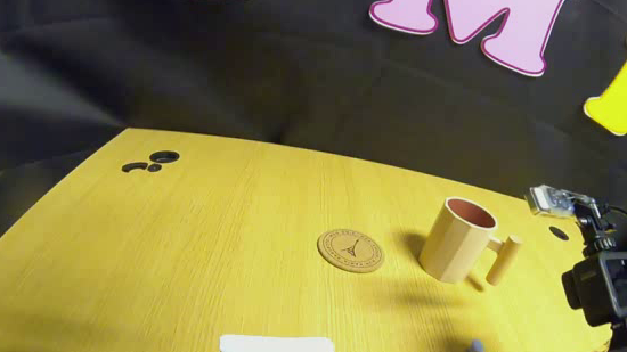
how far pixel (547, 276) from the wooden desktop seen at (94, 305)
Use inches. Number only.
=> 27.3
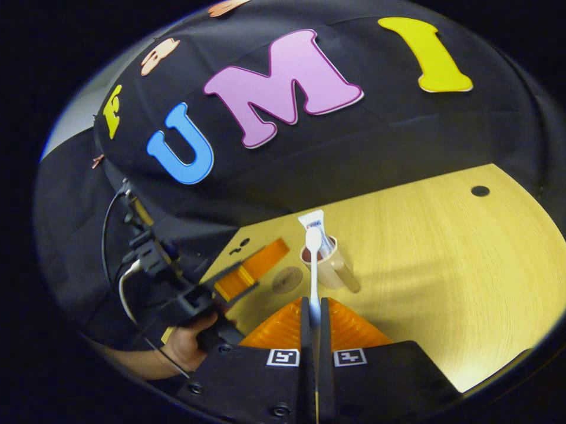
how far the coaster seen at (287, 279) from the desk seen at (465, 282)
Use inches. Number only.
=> 15.3
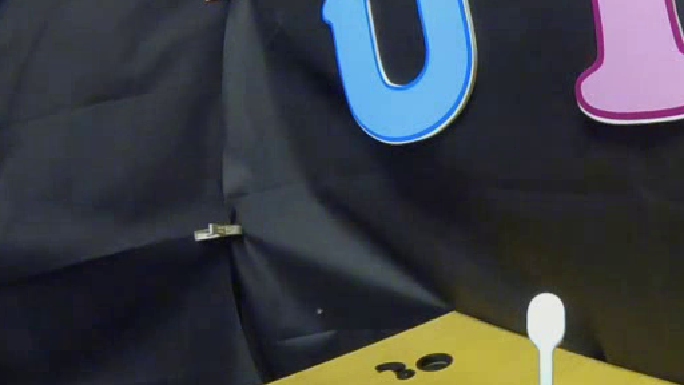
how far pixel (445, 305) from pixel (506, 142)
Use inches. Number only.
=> 15.5
